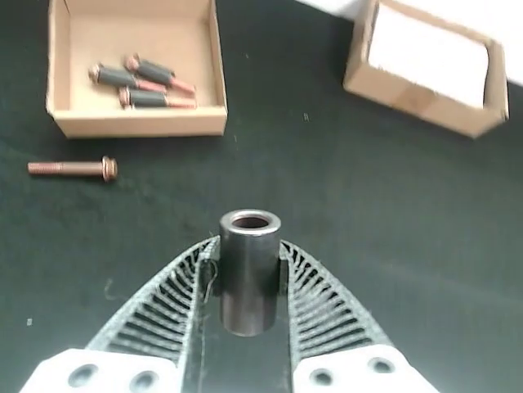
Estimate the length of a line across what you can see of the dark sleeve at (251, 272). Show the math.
True size ~ 2.0 cm
Opposite edges: (218, 271), (279, 274)
Apparent size = sqrt((279 - 218)**2 + (274 - 271)**2) = 61 px
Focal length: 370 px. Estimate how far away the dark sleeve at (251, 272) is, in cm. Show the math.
Depth = focal length * true size / apparent size = 370 * 2.0 / 61 = 12.1 cm
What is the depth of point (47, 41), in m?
0.384
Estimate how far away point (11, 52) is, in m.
0.370
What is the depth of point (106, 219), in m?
0.338
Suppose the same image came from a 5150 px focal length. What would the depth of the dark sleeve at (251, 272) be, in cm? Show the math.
Depth = focal length * true size / apparent size = 5150 * 2.0 / 61 = 168.9 cm
